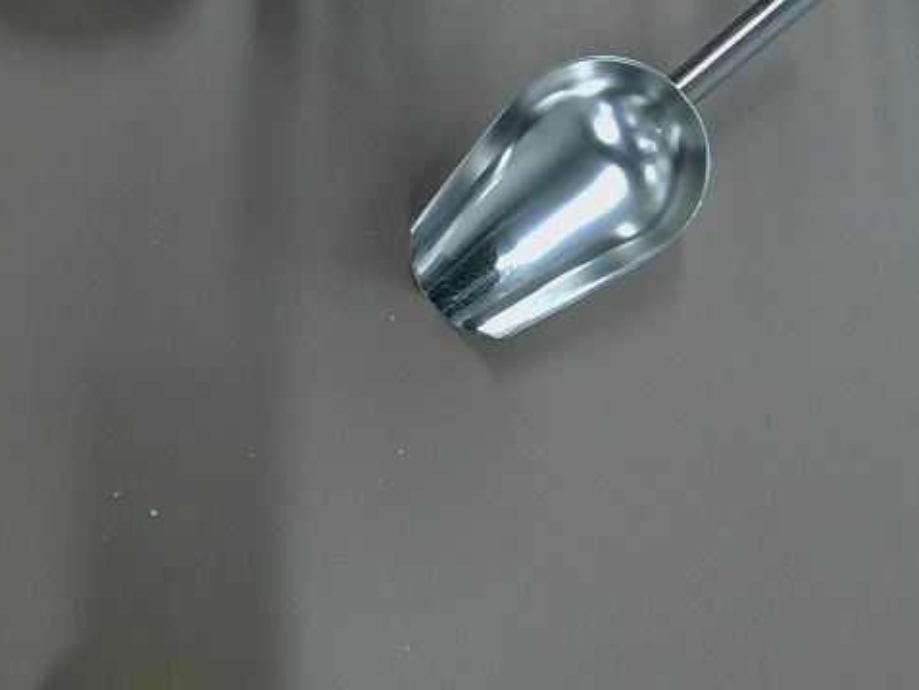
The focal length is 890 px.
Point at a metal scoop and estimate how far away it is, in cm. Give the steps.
Location: (585, 179)
Endpoints: (571, 61), (699, 205)
Apparent span = √((699 − 571)² + (205 − 61)²) = 193 px
True span ≈ 8.8 cm
Distance = focal length × true span / apparent span = 890 × 8.8 / 193 = 40.6 cm
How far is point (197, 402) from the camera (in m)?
0.42
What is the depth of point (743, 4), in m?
0.46
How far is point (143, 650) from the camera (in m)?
0.40
